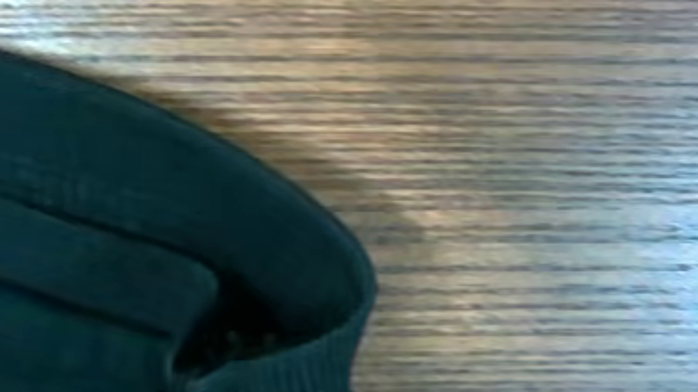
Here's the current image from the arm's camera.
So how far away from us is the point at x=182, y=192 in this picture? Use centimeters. Depth: 10.0 centimeters.
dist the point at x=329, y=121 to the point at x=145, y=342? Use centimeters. Looks like 5.1 centimeters.
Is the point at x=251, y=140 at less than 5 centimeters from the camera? No
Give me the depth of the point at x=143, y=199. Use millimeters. 100 millimeters, roughly.
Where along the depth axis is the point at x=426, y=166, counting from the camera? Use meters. Maybe 0.106 meters.
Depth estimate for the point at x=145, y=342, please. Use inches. I'd estimate 4.1 inches.
